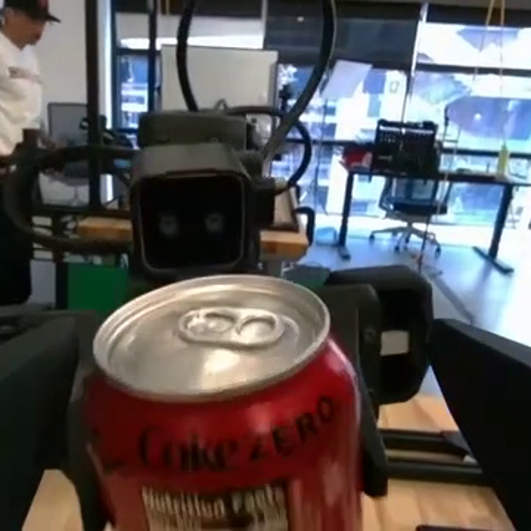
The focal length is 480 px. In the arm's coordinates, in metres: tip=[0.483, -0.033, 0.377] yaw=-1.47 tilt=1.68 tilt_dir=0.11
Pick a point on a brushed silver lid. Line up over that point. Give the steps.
Brushed silver lid: at (210, 332)
Spot straight below the gripper: (266, 342)
Error right in the image ≈ -0.013 m
Error up in the image ≈ 0.003 m
Image right, in the arm's axes = (cos(yaw), sin(yaw)) = (cos(-1.47), sin(-1.47)) = (0.101, -0.995)
Image up, in the arm's axes = (-sin(yaw), cos(yaw)) = (0.995, 0.101)
Move = error right · image right + error up · image up = -0.013 · (0.101, -0.995) + 0.003 · (0.995, 0.101) = (0.002, 0.013) m
New position = tip + move = (0.483, -0.033) + (0.002, 0.013) = (0.485, -0.020) m
Length of the move = √(0.002² + 0.013²) = 0.013 m
Lined up before moving (within 0.02 m)? 0.013 < 0.02, so yes
